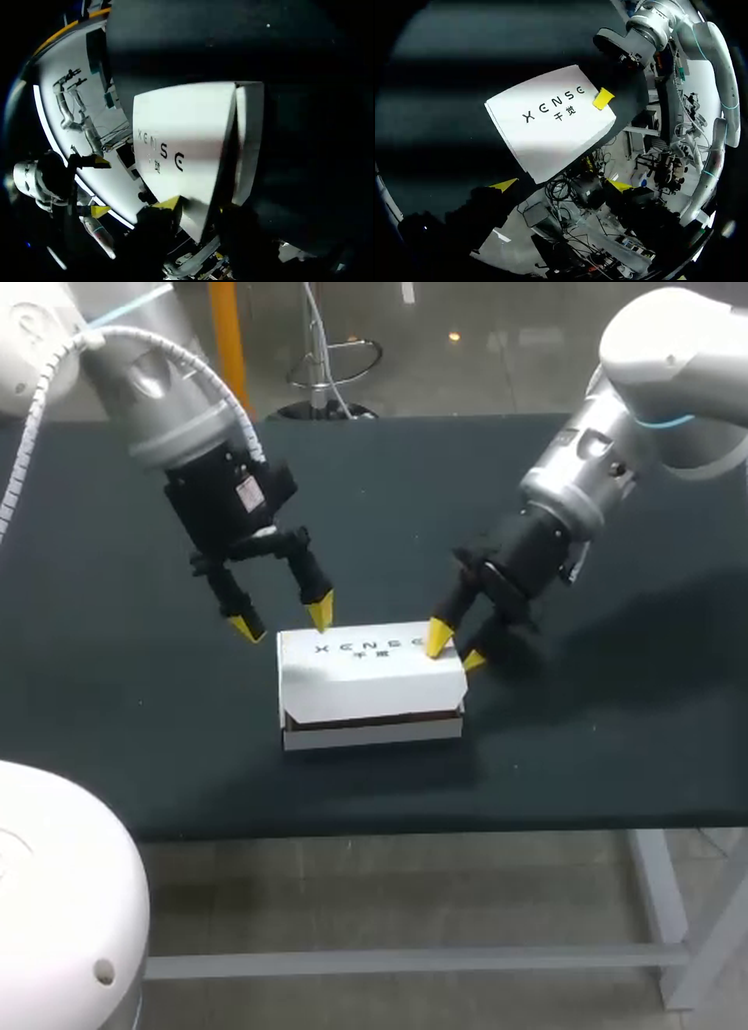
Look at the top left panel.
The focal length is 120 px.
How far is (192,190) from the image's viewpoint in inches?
3.91

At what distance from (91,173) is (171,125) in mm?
3410

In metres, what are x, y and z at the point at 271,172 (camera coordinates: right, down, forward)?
(0.080, 0.024, 0.109)

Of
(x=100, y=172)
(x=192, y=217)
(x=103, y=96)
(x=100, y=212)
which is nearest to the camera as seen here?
(x=192, y=217)

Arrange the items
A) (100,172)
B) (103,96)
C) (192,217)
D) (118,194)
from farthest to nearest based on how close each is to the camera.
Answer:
(118,194), (100,172), (103,96), (192,217)

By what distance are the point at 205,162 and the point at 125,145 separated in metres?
2.05

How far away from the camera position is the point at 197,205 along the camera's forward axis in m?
0.10

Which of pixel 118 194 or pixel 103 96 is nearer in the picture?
pixel 103 96

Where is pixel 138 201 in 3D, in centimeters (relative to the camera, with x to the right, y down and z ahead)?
(-186.9, 171.2, 347.5)

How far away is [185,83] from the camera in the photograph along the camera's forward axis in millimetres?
136

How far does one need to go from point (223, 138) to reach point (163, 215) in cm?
6.2

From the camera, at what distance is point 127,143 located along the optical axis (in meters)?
1.81

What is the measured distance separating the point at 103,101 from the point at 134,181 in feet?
7.95

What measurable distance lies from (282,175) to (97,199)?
3764mm

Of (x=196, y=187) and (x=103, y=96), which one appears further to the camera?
(x=103, y=96)

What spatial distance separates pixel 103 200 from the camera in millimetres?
2542

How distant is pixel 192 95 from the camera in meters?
0.08

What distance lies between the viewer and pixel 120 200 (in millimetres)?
2979

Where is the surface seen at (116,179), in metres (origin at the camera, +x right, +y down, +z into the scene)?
(-2.175, 0.825, 2.831)

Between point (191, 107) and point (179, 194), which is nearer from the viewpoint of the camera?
point (191, 107)

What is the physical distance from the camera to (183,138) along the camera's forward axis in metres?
0.10

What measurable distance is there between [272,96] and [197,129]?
0.211 feet

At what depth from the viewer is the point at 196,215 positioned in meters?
0.10
